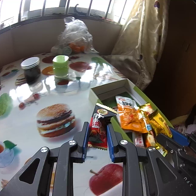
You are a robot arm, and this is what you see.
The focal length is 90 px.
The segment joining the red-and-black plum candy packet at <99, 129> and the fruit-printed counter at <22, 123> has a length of 18.9 cm.
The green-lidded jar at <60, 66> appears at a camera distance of 25.8 cm.
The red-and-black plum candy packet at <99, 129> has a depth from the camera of 10.7 cm.
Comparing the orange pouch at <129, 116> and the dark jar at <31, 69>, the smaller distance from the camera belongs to the orange pouch.
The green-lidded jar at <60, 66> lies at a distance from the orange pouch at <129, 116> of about 23.9 cm.
